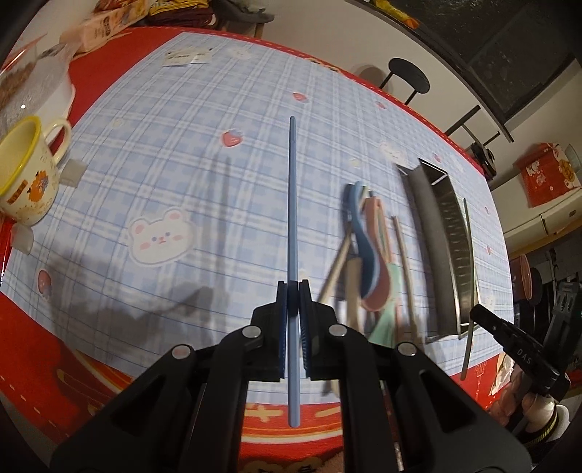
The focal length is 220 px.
Query: Is the distance from the camera to the point at 339,414 smaller than the distance from the camera to the point at 280,150?
Result: Yes
Query: Distance of the point at 214,339 from camera < 0.1 metres?
Result: No
Query: By how much does the camera's distance to the point at 106,235 exceed its distance to the point at 376,386 (m)?
Result: 0.113 metres
Query: Straight-line distance, the point at 183,322 to the point at 475,250 (m)?
Result: 0.544 metres
Query: What's the depth to the point at 475,250 (m)?
Result: 0.371 metres
Query: Give an estimate of the distance between the point at 106,235 and the point at 339,414. (in m)
Result: 0.292 metres
Query: From this vantage point, how far off is the point at 183,322 (m)?
Result: 0.163 metres
